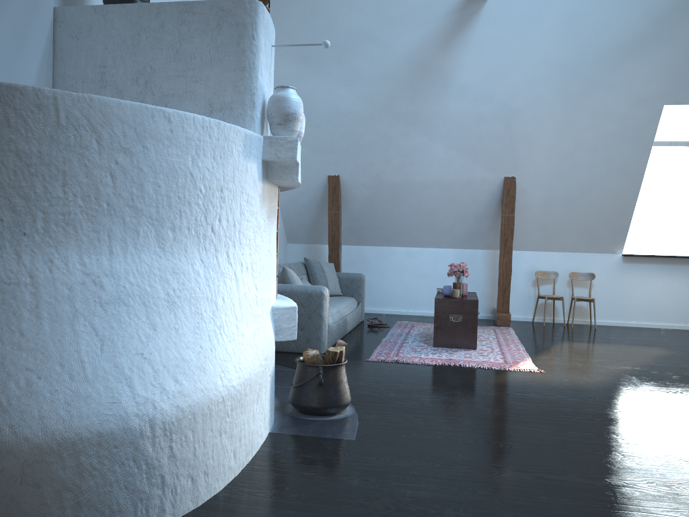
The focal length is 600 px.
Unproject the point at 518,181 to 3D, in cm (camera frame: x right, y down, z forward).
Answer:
(214, -95, 736)

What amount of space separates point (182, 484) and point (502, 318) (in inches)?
233

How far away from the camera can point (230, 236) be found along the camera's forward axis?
2882mm

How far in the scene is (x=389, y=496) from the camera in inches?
97.0

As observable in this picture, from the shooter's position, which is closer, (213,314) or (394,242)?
(213,314)

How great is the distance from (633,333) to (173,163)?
6453 mm

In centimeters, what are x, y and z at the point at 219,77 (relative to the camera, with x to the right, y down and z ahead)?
(-67, -96, 318)

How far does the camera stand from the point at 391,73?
6674 mm

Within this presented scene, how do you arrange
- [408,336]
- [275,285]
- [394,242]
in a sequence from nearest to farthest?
[275,285]
[408,336]
[394,242]

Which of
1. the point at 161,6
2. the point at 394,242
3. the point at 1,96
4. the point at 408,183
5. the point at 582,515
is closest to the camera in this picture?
the point at 1,96

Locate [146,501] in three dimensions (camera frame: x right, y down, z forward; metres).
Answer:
(-0.70, 0.85, 2.10)

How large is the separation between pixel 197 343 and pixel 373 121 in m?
5.16

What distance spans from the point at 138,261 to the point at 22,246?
421 millimetres

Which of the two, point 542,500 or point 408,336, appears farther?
point 408,336

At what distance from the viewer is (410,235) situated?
822cm

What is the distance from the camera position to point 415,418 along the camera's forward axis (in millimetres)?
3552

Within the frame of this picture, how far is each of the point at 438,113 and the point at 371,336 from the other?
2683 millimetres

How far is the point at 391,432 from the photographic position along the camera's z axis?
3.28 metres

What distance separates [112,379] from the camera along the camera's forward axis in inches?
82.5

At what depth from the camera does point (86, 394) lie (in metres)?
2.02

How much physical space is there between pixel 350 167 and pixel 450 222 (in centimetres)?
154

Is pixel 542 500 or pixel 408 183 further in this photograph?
pixel 408 183

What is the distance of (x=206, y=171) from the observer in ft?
8.92
